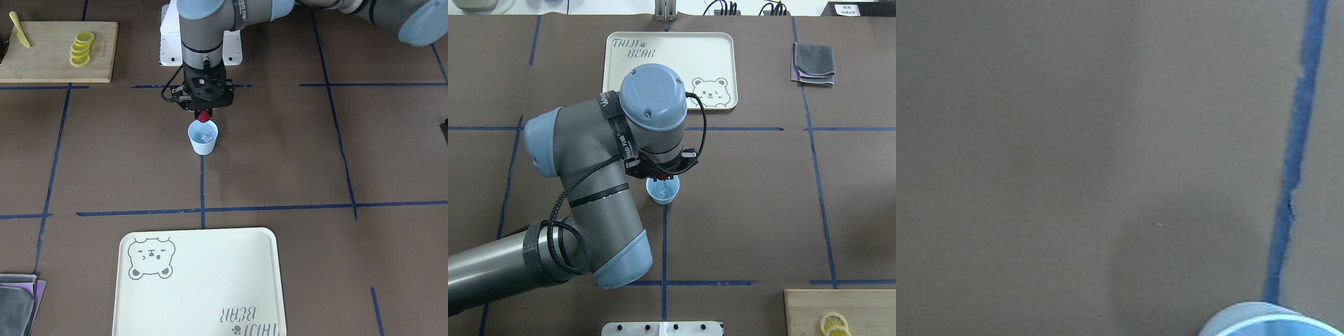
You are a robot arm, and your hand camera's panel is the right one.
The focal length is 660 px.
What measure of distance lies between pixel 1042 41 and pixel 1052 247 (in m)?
0.099

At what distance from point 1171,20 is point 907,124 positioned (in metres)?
0.136

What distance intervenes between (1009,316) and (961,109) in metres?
0.102

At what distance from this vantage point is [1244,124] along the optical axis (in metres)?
0.314

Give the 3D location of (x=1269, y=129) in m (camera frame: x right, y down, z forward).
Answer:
(0.072, -0.019, 0.313)

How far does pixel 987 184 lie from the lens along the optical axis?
0.323 metres

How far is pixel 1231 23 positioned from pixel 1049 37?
8.8 cm

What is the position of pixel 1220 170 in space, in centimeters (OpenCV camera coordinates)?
(4.8, 0.1, 31.5)

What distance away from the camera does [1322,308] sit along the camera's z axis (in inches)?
12.20

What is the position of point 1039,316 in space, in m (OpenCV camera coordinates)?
(-0.038, 0.071, 0.320)

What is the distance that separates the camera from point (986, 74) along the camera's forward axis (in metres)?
0.324

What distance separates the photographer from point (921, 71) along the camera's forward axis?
1.070ft

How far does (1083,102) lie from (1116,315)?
0.339 ft

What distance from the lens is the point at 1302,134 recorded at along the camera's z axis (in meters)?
0.312

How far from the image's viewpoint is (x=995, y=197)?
0.323 m

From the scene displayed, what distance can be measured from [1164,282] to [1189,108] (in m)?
0.085

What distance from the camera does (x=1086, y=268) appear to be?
1.046 feet

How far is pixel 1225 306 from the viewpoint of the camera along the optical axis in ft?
1.028
